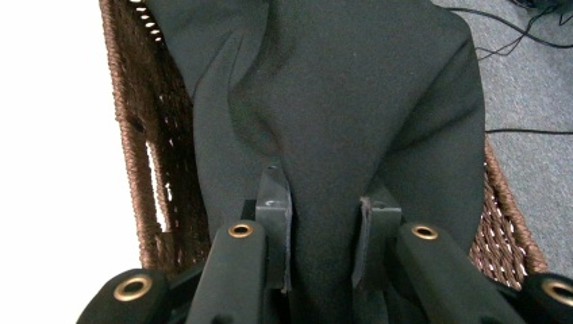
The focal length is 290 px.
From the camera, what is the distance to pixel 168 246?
0.697 ft

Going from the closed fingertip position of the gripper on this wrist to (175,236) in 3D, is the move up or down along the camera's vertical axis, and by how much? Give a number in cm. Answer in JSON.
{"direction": "down", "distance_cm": 5.1}

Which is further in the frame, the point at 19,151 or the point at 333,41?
the point at 19,151

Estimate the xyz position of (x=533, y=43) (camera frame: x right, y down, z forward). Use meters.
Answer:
(1.072, -0.516, 1.260)

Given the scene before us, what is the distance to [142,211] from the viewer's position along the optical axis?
7.54 inches

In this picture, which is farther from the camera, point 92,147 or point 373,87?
point 92,147

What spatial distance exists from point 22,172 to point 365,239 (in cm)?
37.4

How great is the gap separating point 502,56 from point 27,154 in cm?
156.7

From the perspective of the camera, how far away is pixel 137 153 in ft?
0.672

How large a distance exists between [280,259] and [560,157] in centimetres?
148.8

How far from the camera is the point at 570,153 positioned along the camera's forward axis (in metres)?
1.130

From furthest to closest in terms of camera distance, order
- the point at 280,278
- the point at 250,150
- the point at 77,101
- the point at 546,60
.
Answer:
the point at 546,60
the point at 77,101
the point at 250,150
the point at 280,278

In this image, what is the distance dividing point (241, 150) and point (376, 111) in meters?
0.062

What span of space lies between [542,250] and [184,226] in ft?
4.157

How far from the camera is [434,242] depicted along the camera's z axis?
6.7cm

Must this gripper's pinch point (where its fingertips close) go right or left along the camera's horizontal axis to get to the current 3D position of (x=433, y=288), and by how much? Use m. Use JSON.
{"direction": "right", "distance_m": 0.018}

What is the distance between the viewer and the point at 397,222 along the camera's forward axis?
75mm

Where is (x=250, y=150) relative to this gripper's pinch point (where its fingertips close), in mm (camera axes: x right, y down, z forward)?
(-23, -13, 6)

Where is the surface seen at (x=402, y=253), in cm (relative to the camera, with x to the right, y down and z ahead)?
(2.7, 2.1, 6.7)

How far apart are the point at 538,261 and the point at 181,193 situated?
285 millimetres

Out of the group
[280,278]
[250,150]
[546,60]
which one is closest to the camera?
[280,278]

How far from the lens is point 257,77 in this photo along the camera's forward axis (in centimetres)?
10.3

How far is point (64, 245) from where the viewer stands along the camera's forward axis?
0.291m

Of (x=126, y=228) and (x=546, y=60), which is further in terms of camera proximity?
(x=546, y=60)

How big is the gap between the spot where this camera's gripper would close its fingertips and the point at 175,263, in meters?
0.153

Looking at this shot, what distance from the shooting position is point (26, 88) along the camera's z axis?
1.073ft

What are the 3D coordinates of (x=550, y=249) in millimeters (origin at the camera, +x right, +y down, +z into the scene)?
(927, 302, 1018)
